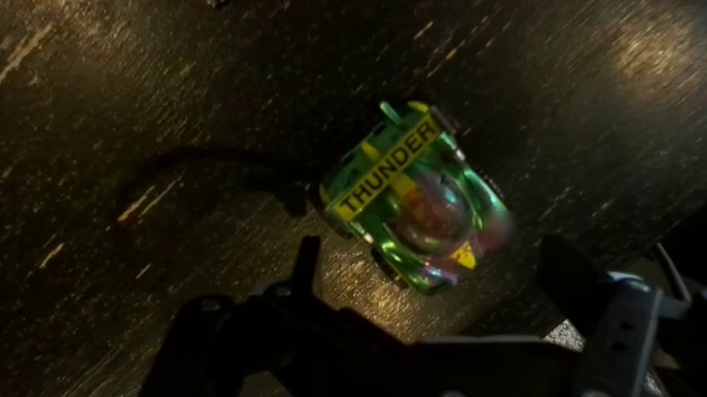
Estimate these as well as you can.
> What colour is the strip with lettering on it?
Yellow
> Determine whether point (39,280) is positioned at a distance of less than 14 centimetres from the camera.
No
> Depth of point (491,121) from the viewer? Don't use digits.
Nineteen centimetres
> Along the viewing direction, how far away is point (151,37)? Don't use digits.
Sixteen centimetres
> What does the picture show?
A shiny green toy car with a yellow THUNDER label sits on a dark, scratched surface, with black gripper parts along the bottom of the view.
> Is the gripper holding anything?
No, the gripper doesn't appear to be holding anything.
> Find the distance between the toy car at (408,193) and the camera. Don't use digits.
Fourteen centimetres
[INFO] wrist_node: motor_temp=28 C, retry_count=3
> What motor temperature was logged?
28 C
